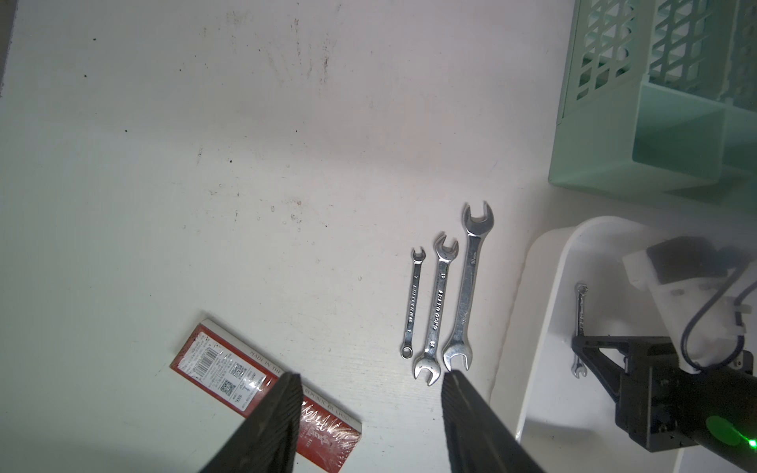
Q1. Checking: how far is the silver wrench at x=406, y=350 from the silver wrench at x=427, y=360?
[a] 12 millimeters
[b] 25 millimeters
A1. [b]

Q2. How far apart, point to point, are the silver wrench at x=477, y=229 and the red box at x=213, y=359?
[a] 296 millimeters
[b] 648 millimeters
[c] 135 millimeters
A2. [a]

